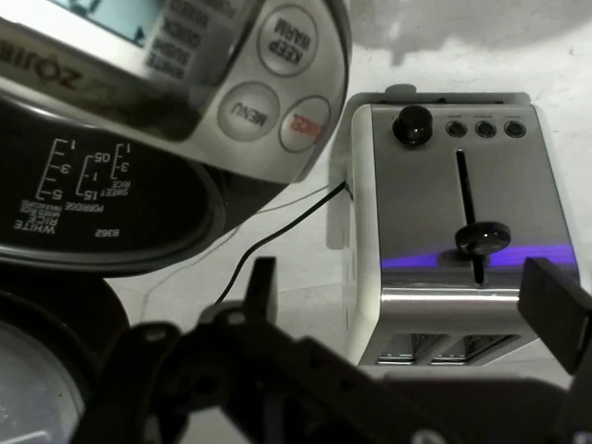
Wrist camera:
point column 290, row 97 vs point column 513, row 277 nearer camera:
Point column 290, row 97.
point column 298, row 100 distance from lens:
145 mm.
distance from camera to point column 258, row 277:
140 mm.
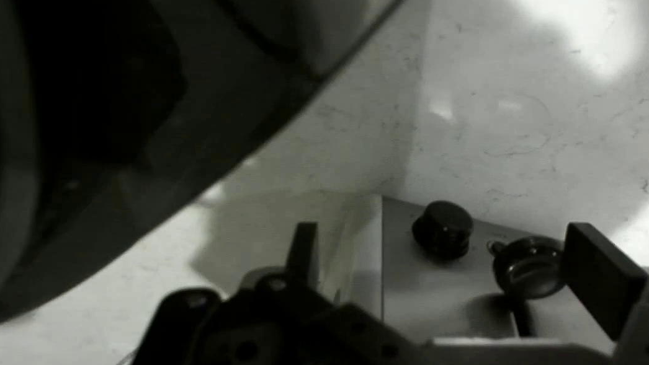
point column 515, row 329 vs point column 532, row 137 nearer camera:
Point column 515, row 329.
point column 5, row 329 distance from lens:
398 mm.
distance from camera to point column 367, row 264:
205 mm.
